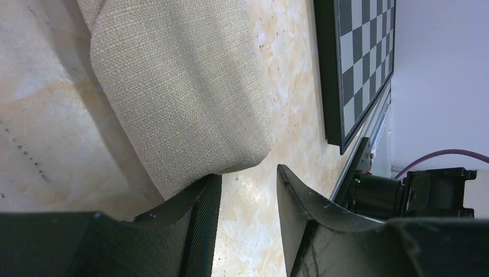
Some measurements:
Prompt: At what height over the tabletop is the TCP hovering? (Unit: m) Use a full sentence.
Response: To bring its tips level with the tabletop, the hand must descend 0.018 meters.

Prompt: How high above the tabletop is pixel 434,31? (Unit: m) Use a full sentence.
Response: Relative to the tabletop, the height of pixel 434,31 is 0.073 meters.

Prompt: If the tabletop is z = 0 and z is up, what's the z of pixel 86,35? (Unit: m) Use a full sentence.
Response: Relative to the tabletop, the height of pixel 86,35 is 0.000 meters.

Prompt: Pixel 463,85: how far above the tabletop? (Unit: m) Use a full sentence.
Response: Pixel 463,85 is 0.127 meters above the tabletop.

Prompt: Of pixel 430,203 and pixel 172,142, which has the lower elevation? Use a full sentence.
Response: Of pixel 430,203 and pixel 172,142, pixel 172,142 is lower.

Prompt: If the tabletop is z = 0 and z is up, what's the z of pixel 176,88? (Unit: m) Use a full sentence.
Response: Relative to the tabletop, the height of pixel 176,88 is 0.020 meters.

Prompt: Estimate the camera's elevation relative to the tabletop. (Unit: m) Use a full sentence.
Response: The lens's height over the tabletop is 0.107 meters.

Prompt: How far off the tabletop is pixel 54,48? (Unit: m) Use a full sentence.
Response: Relative to the tabletop, the height of pixel 54,48 is 0.000 meters.

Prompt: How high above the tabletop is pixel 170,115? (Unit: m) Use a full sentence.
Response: Measured up from the tabletop, pixel 170,115 is at 0.018 meters.

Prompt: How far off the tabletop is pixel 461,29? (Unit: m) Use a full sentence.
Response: Pixel 461,29 is 0.111 meters above the tabletop.

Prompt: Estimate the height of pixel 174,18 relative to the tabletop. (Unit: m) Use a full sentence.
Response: Pixel 174,18 is 0.021 meters above the tabletop.

